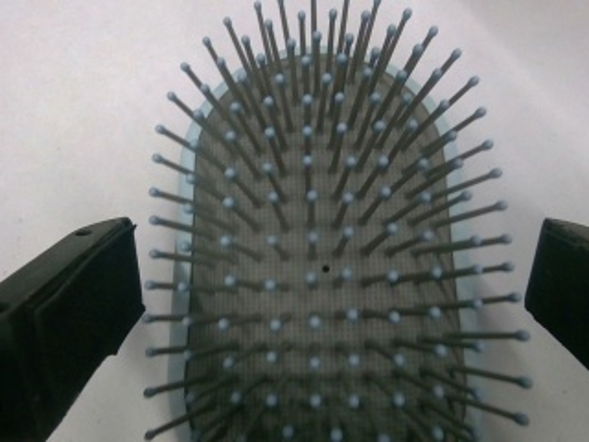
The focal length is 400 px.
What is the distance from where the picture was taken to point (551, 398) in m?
0.104

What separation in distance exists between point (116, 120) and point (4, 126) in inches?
1.38

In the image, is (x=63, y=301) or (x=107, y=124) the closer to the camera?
(x=63, y=301)

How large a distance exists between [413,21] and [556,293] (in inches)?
3.74

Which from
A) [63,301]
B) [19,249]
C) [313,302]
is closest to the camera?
[63,301]

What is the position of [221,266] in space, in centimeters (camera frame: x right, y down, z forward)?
(-1.7, 1.1, 9.6)

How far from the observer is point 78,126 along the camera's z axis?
0.123 m

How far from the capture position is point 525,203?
0.115 m

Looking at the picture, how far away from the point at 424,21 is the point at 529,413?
11.9 centimetres

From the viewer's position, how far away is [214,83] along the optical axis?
0.125m

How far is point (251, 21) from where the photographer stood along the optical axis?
0.129 m

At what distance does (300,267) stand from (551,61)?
104mm

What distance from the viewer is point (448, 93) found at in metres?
0.123

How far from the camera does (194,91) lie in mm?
124

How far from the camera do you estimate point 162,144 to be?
121 mm

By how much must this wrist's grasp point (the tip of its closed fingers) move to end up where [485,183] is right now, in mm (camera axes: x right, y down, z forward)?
(46, -18, 4)

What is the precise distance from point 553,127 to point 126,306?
0.418 feet

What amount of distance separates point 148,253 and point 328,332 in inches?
1.98

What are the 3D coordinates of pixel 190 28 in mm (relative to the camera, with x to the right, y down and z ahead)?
(-34, -62, 129)

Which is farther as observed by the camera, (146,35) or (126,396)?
(146,35)

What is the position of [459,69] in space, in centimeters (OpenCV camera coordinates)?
(5.2, -4.8, 12.4)

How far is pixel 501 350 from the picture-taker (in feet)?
0.350

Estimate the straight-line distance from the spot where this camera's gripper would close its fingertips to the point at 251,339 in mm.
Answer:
36

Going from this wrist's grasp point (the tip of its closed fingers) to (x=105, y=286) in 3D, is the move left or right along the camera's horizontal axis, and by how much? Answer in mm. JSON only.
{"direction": "left", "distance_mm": 46}

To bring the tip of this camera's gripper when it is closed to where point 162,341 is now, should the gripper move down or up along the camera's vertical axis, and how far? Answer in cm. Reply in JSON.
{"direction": "down", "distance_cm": 2.5}

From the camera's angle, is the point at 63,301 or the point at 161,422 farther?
the point at 161,422

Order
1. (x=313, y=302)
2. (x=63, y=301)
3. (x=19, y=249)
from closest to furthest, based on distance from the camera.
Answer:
(x=63, y=301)
(x=313, y=302)
(x=19, y=249)
